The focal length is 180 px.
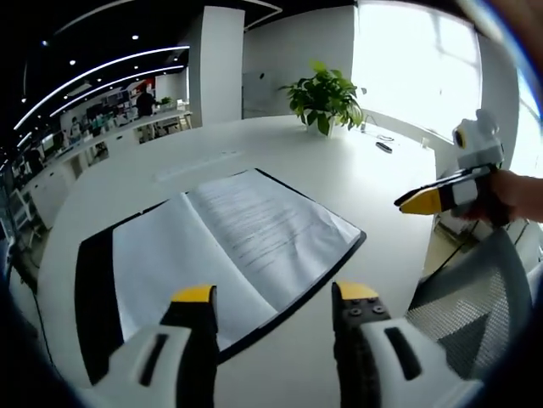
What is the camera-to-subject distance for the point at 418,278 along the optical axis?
0.19m

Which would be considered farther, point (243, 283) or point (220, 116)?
point (220, 116)

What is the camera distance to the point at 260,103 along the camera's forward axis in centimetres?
301.7

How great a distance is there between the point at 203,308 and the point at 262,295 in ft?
0.41

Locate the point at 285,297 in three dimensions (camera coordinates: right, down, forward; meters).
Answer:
(0.013, 0.104, 0.182)

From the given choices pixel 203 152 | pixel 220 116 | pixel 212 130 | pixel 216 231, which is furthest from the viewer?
pixel 220 116

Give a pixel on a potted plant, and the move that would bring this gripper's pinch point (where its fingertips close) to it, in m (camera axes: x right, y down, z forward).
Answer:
[327,97], offset (0.223, -0.511, 0.522)

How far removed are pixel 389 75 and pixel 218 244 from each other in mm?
2500

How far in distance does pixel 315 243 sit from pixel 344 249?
0.149 ft

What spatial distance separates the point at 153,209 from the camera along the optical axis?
312 mm

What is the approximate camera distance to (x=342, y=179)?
1.431ft

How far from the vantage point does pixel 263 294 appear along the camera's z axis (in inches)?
7.24

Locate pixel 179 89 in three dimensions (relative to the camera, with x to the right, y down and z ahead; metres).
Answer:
(-3.395, -4.121, 4.813)

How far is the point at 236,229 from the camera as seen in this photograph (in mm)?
265

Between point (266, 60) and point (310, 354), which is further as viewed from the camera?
point (266, 60)

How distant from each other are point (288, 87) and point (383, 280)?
81.4cm

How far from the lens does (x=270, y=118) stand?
1.17 m

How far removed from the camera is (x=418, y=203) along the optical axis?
0.15m

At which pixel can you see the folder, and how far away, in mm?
[230, 239], 249 mm
